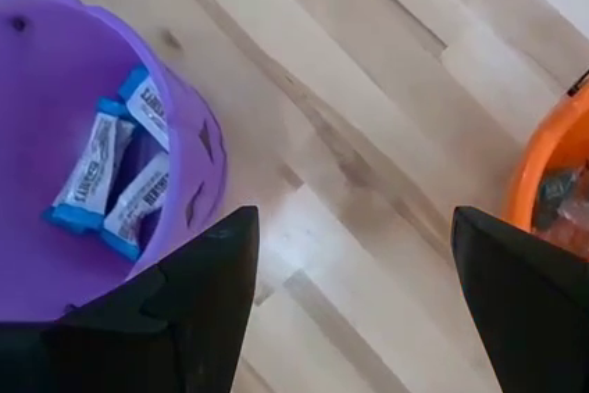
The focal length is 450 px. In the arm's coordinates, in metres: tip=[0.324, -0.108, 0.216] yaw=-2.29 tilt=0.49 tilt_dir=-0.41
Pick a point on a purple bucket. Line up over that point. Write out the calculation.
Purple bucket: at (0, 71)
Going straight down, the gripper lands at: (388, 212)
Gap right in the picture ≈ -0.232 m
Gap up in the picture ≈ 0.085 m
Picture right, in the arm's axes = (cos(yaw), sin(yaw)) = (cos(-2.29), sin(-2.29)) = (-0.659, -0.752)
Picture up, in the arm's axes = (-sin(yaw), cos(yaw)) = (0.752, -0.659)
Move = gap right × picture right + gap up × picture up = -0.232 × (-0.659, -0.752) + 0.085 × (0.752, -0.659) = (0.217, 0.118) m
Goal = tip + move = (0.324, -0.108) + (0.217, 0.118) = (0.541, 0.010) m
Distance to move = √(0.217² + 0.118²) = 0.247 m
Lined up before moving (within 0.02 m)? 0.247 ≥ 0.02, so no
